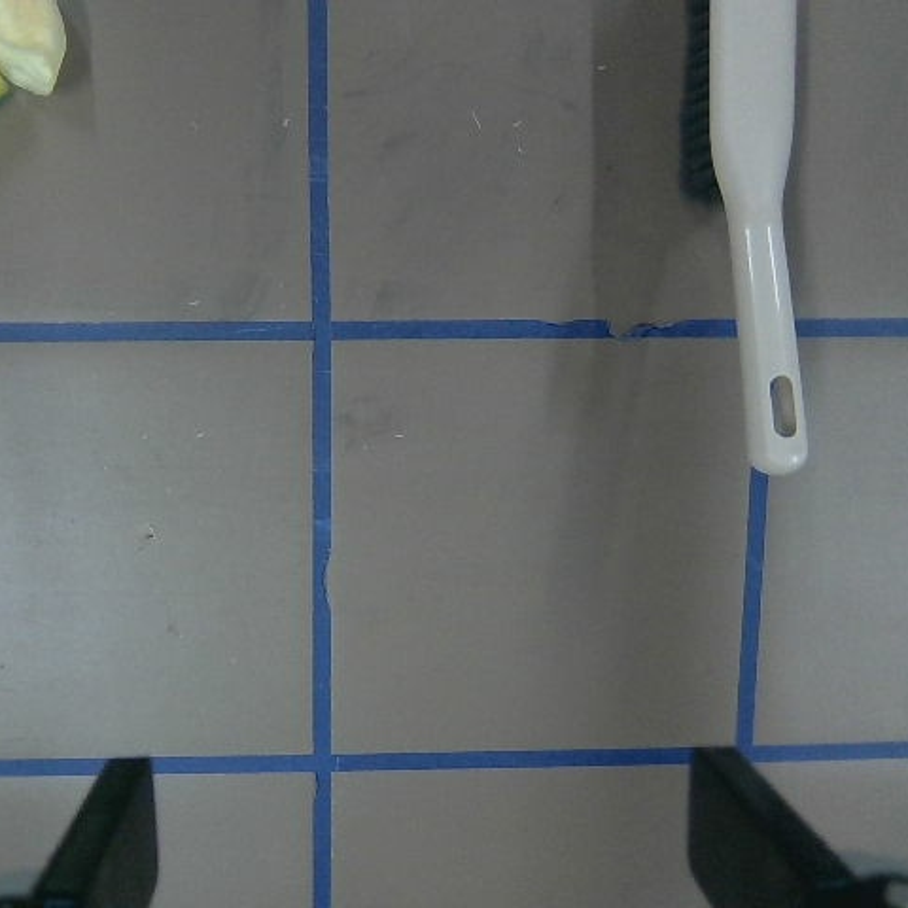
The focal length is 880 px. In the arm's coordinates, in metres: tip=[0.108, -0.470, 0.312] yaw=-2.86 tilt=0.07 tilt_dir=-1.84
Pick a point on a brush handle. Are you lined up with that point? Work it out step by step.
Brush handle: pixel (751, 33)
Where the gripper would land: (357, 536)
Gap right in the image ≈ 0.183 m
Gap up in the image ≈ 0.236 m
Image right, in the arm's axes = (cos(yaw), sin(yaw)) = (cos(-2.86), sin(-2.86)) = (-0.961, -0.278)
Image up, in the arm's axes = (-sin(yaw), cos(yaw)) = (0.278, -0.961)
Move = gap right × image right + gap up × image up = 0.183 × (-0.961, -0.278) + 0.236 × (0.278, -0.961) = (-0.110, -0.278) m
New position = tip + move = (0.108, -0.470) + (-0.110, -0.278) = (-0.002, -0.748) m
Length of the move = √((-0.110)² + (-0.278)²) = 0.299 m
Lined up (within 0.02 m)? 0.299 ≥ 0.02, so no
